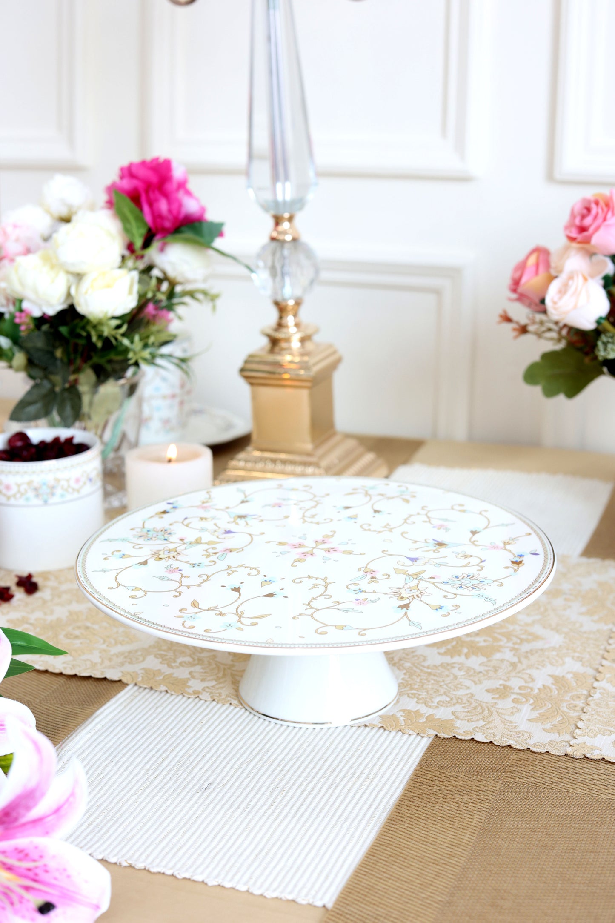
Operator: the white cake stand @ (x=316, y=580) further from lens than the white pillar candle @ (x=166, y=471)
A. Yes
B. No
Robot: B
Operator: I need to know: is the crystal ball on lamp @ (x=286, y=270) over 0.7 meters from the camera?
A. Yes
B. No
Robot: A
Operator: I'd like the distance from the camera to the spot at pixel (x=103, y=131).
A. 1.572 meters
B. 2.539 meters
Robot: A
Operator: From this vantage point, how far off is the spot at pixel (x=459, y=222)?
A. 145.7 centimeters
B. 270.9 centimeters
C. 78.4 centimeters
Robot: A
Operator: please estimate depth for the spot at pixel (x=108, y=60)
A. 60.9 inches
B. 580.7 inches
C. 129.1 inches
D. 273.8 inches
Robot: A
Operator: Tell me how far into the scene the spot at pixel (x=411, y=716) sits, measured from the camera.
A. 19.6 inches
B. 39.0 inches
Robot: B
